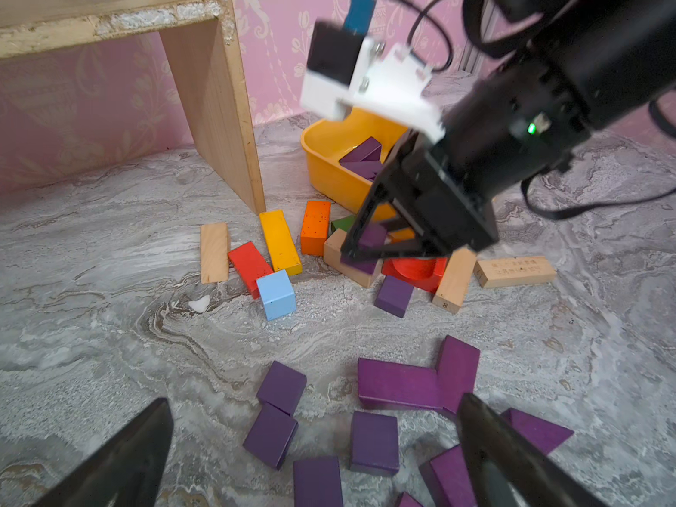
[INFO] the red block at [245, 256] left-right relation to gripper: left
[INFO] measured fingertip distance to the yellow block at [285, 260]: 0.224 m
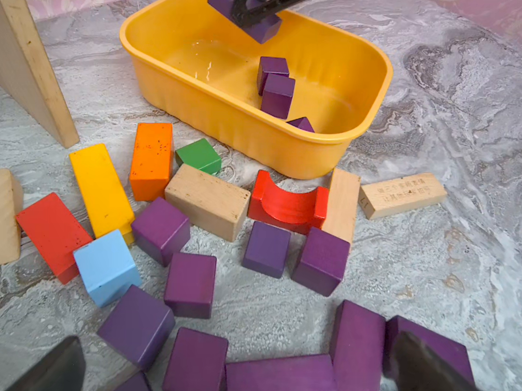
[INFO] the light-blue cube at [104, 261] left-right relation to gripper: left
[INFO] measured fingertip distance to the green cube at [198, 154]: 0.196 m
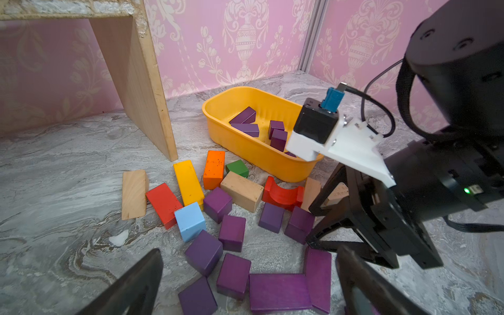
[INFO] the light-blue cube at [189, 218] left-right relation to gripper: left
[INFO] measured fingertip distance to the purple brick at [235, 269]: 0.111 m
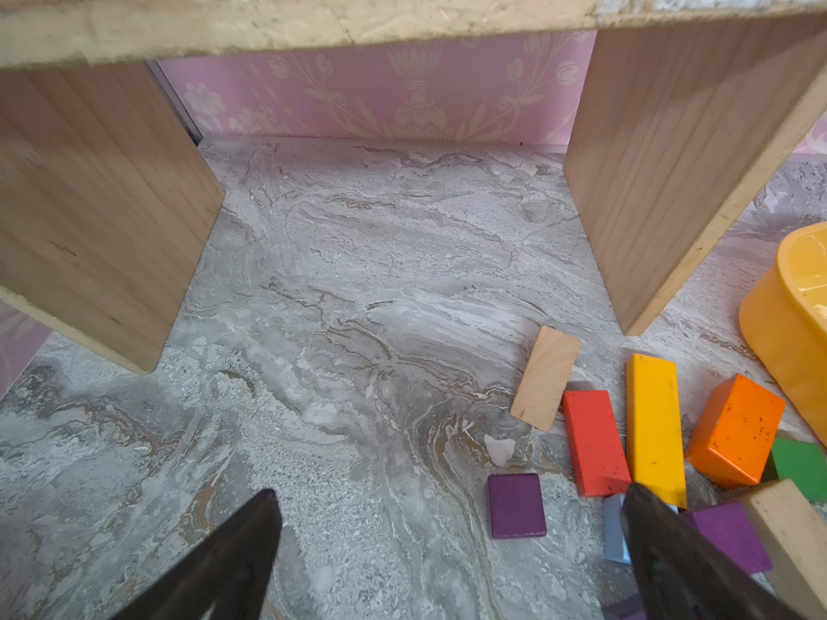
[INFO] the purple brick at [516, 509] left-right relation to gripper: right
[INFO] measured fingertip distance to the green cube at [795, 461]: 0.244 m
